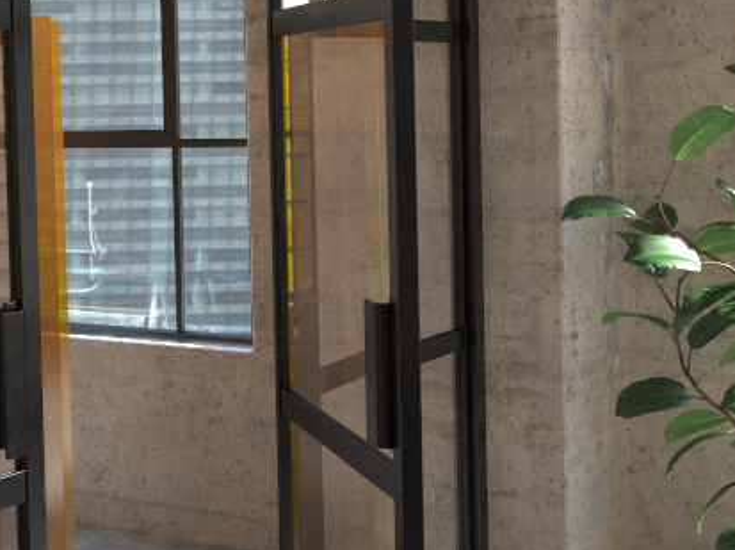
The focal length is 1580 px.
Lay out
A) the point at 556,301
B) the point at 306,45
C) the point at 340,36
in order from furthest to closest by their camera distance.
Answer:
the point at 556,301, the point at 306,45, the point at 340,36

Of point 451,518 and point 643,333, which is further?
point 643,333

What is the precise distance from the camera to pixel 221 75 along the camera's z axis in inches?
193

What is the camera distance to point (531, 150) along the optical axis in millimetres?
3917

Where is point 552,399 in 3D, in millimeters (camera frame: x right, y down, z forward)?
(444, 300, 3968)

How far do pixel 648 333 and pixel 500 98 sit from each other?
2.61ft

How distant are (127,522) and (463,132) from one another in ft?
6.52

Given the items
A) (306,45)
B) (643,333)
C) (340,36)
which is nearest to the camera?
(340,36)

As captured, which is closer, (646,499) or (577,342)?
(577,342)

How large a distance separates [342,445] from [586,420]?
141 centimetres

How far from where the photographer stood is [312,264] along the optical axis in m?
2.96

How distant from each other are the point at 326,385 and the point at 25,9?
902 millimetres

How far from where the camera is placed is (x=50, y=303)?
425 centimetres

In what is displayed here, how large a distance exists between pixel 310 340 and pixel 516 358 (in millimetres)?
1106

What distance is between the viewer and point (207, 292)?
198 inches

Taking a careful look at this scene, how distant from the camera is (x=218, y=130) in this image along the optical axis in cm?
494

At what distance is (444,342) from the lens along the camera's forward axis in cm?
388

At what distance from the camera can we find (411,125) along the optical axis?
242 centimetres

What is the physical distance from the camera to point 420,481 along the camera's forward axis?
8.16 ft

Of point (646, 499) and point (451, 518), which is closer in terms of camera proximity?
point (451, 518)

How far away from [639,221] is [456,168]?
1.57 feet

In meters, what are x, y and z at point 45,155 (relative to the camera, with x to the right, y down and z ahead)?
(-0.87, -0.32, 4.20)

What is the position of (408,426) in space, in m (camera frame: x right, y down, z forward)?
(0.06, 0.23, 2.47)
